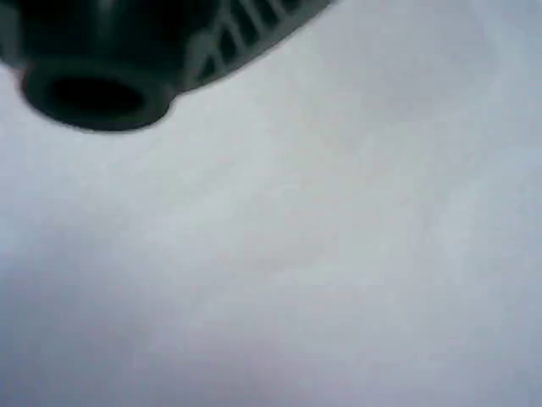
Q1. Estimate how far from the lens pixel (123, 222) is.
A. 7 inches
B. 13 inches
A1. A

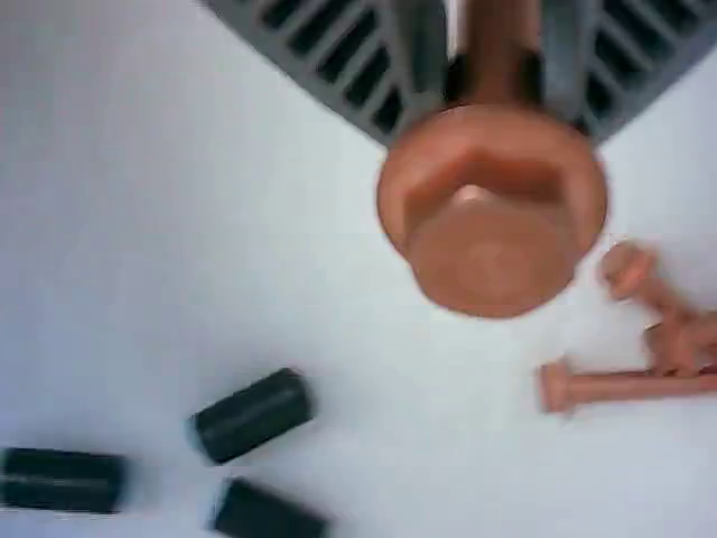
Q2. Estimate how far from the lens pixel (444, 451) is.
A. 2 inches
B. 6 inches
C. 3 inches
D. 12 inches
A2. D

